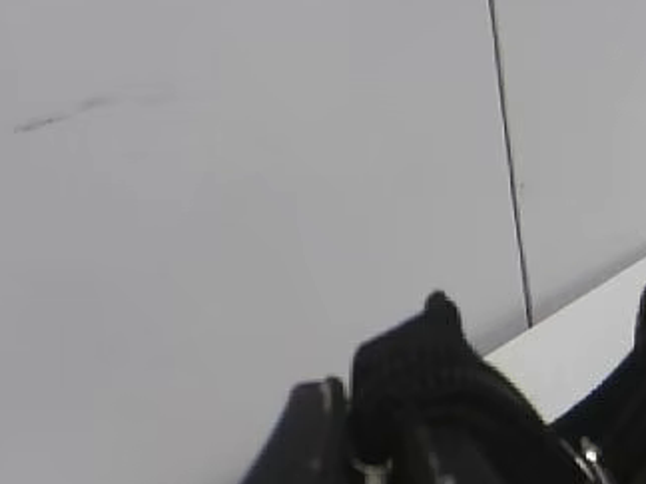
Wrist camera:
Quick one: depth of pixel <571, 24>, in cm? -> 60.6 centimetres
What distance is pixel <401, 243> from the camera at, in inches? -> 22.7 inches
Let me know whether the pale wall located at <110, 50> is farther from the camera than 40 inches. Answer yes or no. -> No
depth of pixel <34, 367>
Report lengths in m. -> 0.464 metres
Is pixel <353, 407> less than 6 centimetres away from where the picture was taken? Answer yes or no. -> No
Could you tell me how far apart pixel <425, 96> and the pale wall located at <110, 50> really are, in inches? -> 7.5 inches
